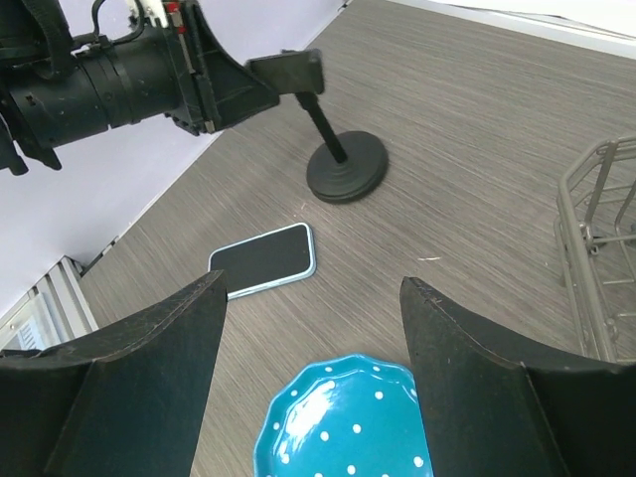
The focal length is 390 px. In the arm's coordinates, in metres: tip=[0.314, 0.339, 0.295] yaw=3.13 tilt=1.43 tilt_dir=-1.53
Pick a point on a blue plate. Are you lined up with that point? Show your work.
Blue plate: pixel (345, 419)
Spot straight below the gripper: (424, 396)
Error right in the image ≈ -0.077 m
Error up in the image ≈ -0.018 m
Image right, in the arm's axes = (cos(yaw), sin(yaw)) = (cos(3.13), sin(3.13)) = (-1.000, 0.012)
Image up, in the arm's axes = (-sin(yaw), cos(yaw)) = (-0.012, -1.000)
Move = error right × image right + error up × image up = -0.077 × (-1.000, 0.012) + (-0.018) × (-0.012, -1.000) = (0.077, 0.017) m
Goal = tip + move = (0.314, 0.339) + (0.077, 0.017) = (0.391, 0.356) m
Distance to move = √(0.077² + 0.017²) = 0.079 m
Lined up (within 0.02 m)? 0.079 ≥ 0.02, so no
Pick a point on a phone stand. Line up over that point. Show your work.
Phone stand: pixel (348, 166)
Spot straight below the gripper: (424, 396)
Error right in the image ≈ -0.055 m
Error up in the image ≈ 0.275 m
Image right, in the arm's axes = (cos(yaw), sin(yaw)) = (cos(3.13), sin(3.13)) = (-1.000, 0.012)
Image up, in the arm's axes = (-sin(yaw), cos(yaw)) = (-0.012, -1.000)
Move = error right × image right + error up × image up = -0.055 × (-1.000, 0.012) + 0.275 × (-0.012, -1.000) = (0.052, -0.276) m
Goal = tip + move = (0.314, 0.339) + (0.052, -0.276) = (0.366, 0.063) m
Distance to move = √(0.052² + (-0.276)²) = 0.281 m
Lined up already (within 0.02 m)? 0.281 ≥ 0.02, so no
